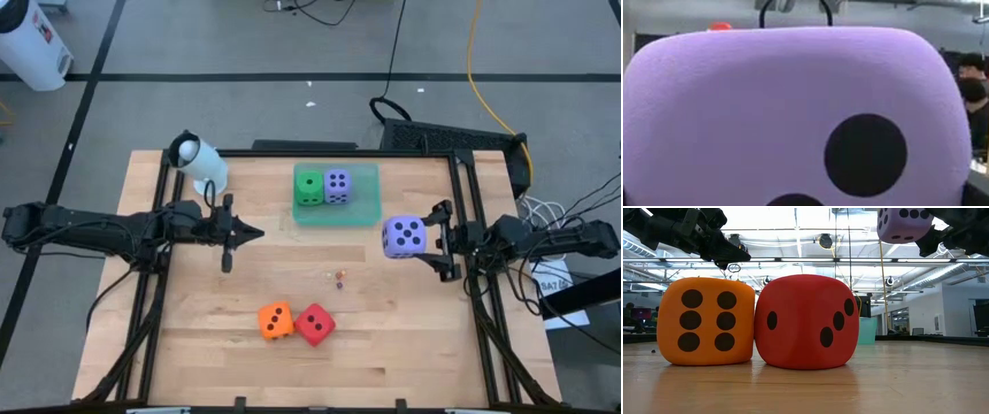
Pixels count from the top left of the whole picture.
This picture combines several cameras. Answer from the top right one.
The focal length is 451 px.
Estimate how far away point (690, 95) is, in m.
0.09
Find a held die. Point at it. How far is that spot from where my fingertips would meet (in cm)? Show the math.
Where the fingertips would meet: at (787, 185), depth ≈ 10.9 cm
Held die: at (792, 194), depth ≈ 9.1 cm
Forward = object depth - fingertip depth = 9.1 - 10.9 = -1.8 cm
Right of the fingertips ≈ -0.1 cm
Down from the fingertips ≈ -0.1 cm
Straight-line distance = √(forward² + right² + down²) = √((-1.8)² + (-0.1)² + (-0.1)²) = 1.8 cm
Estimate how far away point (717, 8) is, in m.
5.38
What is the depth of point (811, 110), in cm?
9.1
